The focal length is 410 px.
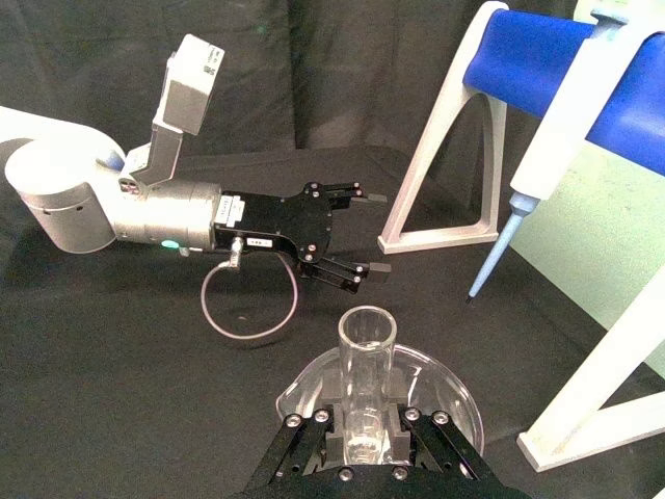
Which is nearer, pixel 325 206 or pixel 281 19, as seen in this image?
pixel 325 206

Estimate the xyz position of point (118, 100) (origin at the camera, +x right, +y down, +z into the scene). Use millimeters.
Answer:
(-341, -240, 650)

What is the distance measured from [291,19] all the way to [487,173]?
1.312 feet

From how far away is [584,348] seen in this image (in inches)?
15.85

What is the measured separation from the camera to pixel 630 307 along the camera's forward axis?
0.24m

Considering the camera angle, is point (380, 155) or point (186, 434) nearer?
point (186, 434)

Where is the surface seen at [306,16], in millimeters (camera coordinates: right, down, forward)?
(-41, -375, 651)

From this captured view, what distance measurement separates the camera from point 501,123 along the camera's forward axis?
443 mm

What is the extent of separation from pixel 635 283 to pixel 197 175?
2.483ft

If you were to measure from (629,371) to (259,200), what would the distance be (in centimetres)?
29.0

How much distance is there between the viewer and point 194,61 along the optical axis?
0.23 m

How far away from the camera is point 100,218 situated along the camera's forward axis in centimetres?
32.8

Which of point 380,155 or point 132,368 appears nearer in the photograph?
point 132,368

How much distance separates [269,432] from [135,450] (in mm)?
97

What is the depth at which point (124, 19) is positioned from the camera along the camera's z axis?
588mm

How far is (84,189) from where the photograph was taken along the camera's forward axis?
12.06 inches

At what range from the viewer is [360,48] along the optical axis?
2.302ft

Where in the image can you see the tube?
[366,364]
